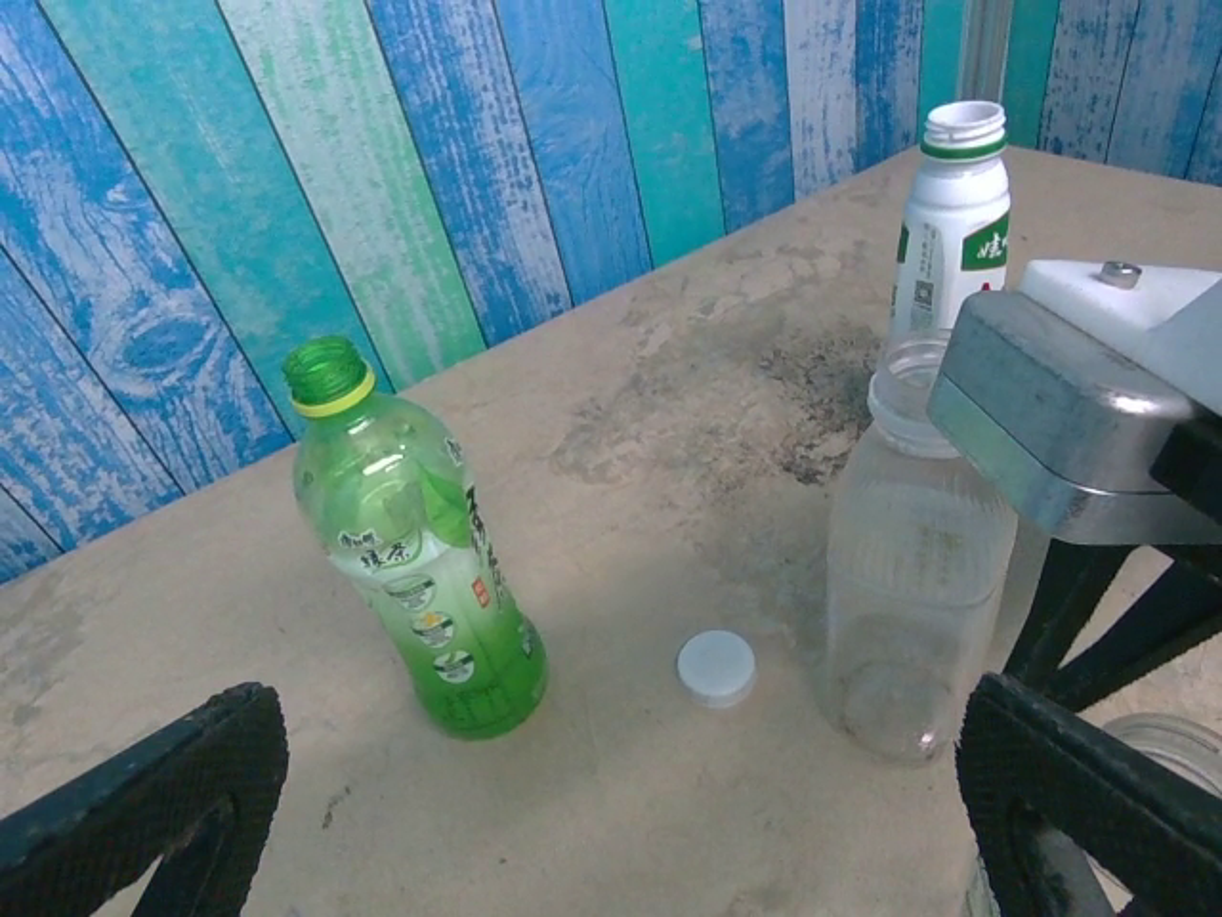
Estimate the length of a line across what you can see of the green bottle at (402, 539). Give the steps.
Real size ~ 5.8 cm
Edges: (345, 572), (474, 498)
Apparent size = sqrt((474 - 345)**2 + (572 - 498)**2) = 149 px
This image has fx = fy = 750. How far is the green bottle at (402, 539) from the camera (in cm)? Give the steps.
Depth = focal length * real size / apparent size = 750 * 5.8 / 149 = 29.2 cm
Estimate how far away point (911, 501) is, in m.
0.241
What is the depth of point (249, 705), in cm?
8.9
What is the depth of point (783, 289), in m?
0.663
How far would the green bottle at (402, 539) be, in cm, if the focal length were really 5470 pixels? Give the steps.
Depth = focal length * real size / apparent size = 5470 * 5.8 / 149 = 212.9 cm
